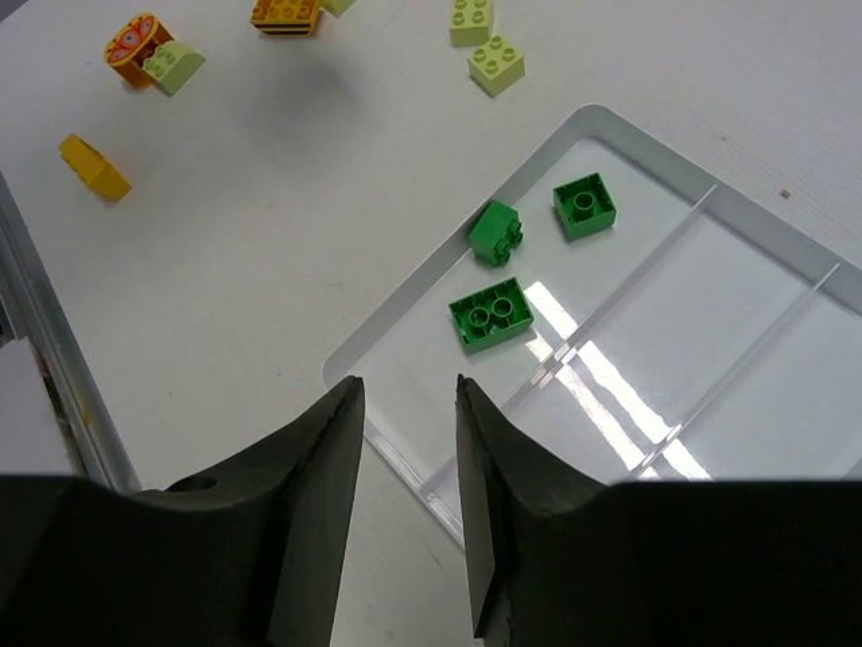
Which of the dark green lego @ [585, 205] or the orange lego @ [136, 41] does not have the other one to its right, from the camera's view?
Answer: The dark green lego.
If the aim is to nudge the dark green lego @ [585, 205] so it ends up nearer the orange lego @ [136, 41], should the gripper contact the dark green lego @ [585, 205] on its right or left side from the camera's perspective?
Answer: Right.
